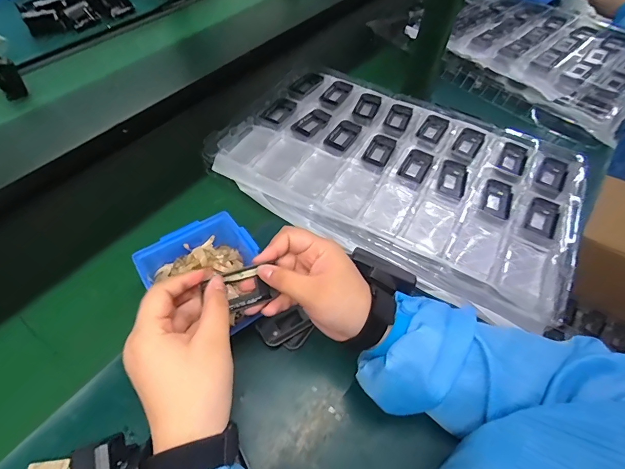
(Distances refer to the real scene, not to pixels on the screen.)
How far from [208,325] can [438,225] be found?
0.335 metres

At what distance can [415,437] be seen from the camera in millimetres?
392

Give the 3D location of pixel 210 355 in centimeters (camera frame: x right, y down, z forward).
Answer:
(-7.7, 9.0, 27.8)

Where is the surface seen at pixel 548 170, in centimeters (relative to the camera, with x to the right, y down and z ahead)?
(35.4, -9.8, 57.7)

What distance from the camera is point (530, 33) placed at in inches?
30.23

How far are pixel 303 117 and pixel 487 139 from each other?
0.293m

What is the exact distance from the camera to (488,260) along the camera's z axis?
1.554ft

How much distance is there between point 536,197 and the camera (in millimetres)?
543

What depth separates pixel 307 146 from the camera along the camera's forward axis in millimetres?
566

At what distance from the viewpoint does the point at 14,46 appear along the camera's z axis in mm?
769

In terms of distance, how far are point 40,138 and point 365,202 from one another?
0.632 metres

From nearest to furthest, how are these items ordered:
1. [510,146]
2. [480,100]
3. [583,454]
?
[583,454] < [510,146] < [480,100]

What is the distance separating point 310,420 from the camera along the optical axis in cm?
38.7

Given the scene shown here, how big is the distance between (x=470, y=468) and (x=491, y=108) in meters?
0.625

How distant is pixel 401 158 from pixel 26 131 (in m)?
0.680

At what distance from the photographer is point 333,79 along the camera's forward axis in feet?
2.234

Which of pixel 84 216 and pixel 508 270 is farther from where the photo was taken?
pixel 84 216

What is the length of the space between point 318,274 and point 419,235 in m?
0.207

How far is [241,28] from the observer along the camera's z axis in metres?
1.066

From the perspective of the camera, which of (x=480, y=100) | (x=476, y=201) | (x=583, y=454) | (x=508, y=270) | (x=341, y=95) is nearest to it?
(x=583, y=454)

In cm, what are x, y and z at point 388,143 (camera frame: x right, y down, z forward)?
(11.8, -14.4, 58.3)

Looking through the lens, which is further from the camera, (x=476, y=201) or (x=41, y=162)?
(x=41, y=162)

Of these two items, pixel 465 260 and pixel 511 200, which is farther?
pixel 511 200
